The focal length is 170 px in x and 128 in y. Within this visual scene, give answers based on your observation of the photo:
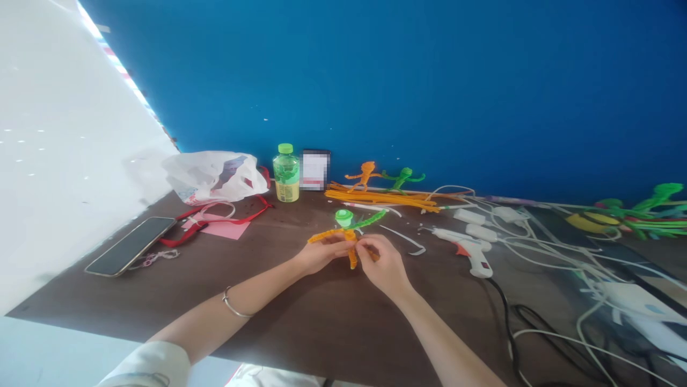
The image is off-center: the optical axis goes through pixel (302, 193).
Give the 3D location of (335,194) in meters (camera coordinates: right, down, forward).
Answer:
(0.096, 0.004, 0.499)

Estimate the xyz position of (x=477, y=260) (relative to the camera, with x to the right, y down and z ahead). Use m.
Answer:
(0.348, 0.178, 0.340)

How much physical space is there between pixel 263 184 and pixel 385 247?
0.272 meters

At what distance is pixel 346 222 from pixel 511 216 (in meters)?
0.502

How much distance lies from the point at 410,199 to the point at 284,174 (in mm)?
379

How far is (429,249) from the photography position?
1.224ft

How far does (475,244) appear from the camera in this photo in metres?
0.361

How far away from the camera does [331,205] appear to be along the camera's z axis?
0.484 m

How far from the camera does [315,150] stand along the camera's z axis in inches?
18.02

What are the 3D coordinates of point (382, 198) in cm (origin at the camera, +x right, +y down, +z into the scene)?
(23.5, 2.2, 50.0)

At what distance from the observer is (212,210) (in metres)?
0.460

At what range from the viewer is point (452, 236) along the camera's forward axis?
38.2cm

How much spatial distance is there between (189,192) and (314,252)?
1.297ft

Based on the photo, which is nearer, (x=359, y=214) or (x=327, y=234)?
(x=327, y=234)

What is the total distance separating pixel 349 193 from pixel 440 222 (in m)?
0.246

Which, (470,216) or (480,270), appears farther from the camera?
(470,216)

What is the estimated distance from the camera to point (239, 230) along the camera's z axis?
0.404 metres

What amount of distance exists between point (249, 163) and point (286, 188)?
4.84 inches

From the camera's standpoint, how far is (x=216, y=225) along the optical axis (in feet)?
1.354

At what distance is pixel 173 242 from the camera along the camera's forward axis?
0.370 meters
